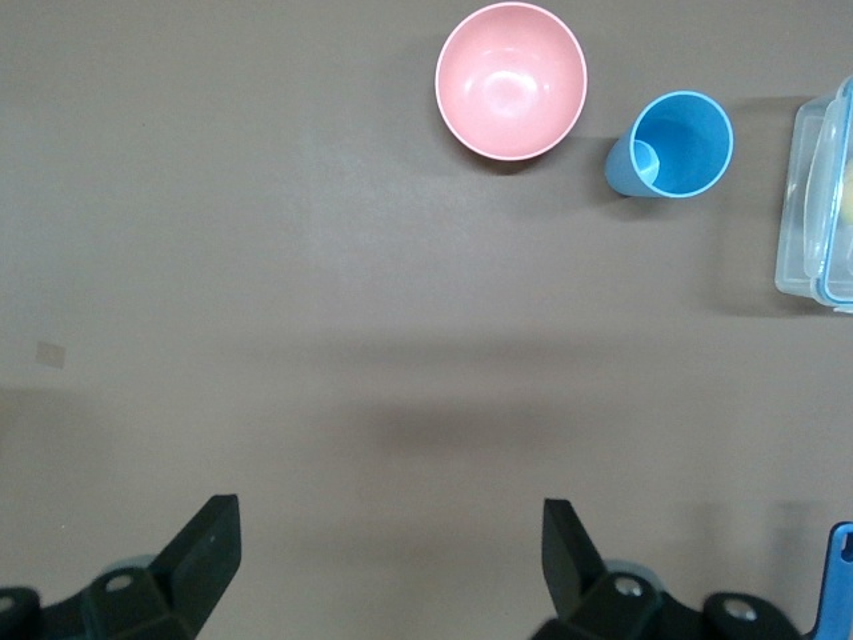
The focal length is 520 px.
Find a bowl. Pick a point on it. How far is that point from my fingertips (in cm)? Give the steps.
Where the fingertips would meet: pixel (395, 509), depth ≈ 16.4 cm
Bowl: pixel (511, 70), depth ≈ 48.7 cm
Forward = object depth − fingertip depth = 48.7 − 16.4 = 32.3 cm
Right of the fingertips ≈ 8.8 cm
Down from the fingertips ≈ -29.9 cm
Distance = √(forward² + right² + down²) = √(32.3² + 8.8² + (-29.9)²) = 44.9 cm
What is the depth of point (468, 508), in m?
0.56
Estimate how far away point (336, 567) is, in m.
0.57
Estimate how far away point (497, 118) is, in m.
0.50
